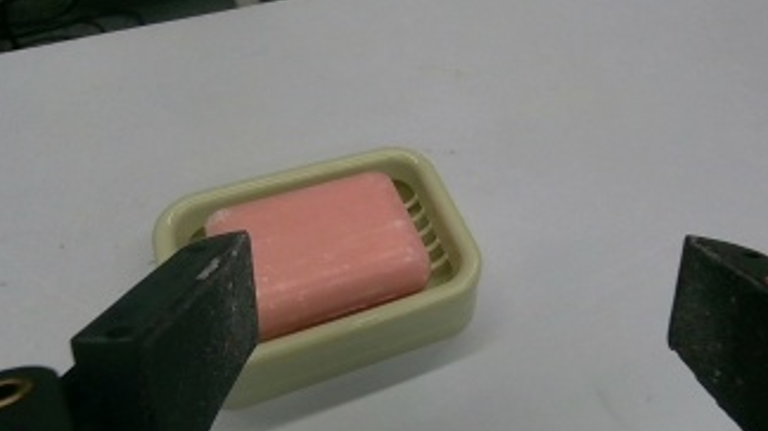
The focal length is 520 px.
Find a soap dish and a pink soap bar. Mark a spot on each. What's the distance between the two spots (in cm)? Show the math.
Soap dish: pixel (314, 354), depth ≈ 18.7 cm
Pink soap bar: pixel (340, 259), depth ≈ 18.7 cm
Difference across the image ≈ 3.6 cm
Depth difference = 18.7 - 18.7 = 0.0 cm
Distance = √(difference across the image² + depth difference²) = √(3.6² + 0.0²) = 3.6 cm
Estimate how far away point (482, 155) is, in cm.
28.4
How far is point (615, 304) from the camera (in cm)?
23.4
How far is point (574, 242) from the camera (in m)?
0.253
